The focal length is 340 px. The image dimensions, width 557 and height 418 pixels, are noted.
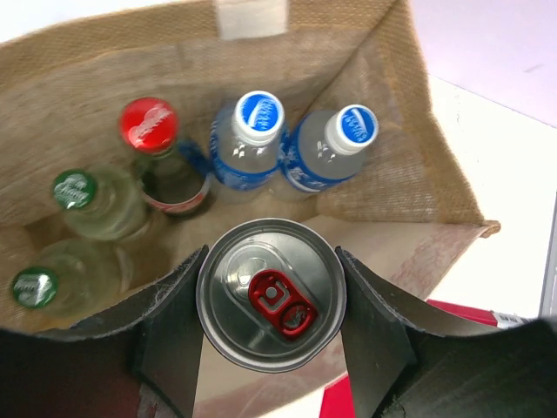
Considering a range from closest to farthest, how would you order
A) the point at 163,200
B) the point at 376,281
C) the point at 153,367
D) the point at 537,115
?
the point at 153,367 < the point at 376,281 < the point at 163,200 < the point at 537,115

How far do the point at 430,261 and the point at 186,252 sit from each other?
0.924 feet

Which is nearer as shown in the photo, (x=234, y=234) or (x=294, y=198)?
(x=234, y=234)

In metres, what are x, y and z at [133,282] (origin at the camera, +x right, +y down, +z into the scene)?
(-0.150, 0.076, 0.354)

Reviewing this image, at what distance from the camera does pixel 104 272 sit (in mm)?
278

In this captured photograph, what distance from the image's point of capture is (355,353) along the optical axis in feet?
0.358

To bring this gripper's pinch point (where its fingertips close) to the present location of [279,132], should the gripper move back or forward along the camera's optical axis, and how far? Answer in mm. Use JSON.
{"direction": "forward", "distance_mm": 81}

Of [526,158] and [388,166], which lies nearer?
[388,166]

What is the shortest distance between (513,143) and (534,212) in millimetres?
109

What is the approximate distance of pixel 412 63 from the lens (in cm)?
18.5

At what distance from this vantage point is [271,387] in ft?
0.522

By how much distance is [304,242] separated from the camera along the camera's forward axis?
123 mm

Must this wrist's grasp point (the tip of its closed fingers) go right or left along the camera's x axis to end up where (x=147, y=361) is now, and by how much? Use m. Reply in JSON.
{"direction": "left", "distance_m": 0.026}

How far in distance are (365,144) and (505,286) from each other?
0.394m

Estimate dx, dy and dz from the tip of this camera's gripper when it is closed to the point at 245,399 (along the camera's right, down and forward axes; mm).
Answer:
(-13, 67, 8)

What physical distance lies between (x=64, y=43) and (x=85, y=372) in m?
0.160

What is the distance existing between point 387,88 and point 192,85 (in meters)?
0.128

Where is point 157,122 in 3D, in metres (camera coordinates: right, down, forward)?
(-0.057, -0.042, 0.161)

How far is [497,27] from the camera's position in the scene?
383mm

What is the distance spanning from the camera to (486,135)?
1.634 ft

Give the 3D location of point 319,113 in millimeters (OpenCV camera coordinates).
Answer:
(33, -74, 263)

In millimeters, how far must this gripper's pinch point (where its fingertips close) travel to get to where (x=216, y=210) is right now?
263

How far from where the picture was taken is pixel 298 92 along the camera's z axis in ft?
0.914

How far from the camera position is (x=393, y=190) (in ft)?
0.830

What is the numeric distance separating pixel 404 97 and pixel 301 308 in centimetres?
14.6

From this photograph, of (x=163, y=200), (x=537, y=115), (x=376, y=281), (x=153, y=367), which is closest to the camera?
(x=153, y=367)

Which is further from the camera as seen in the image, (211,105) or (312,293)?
(211,105)
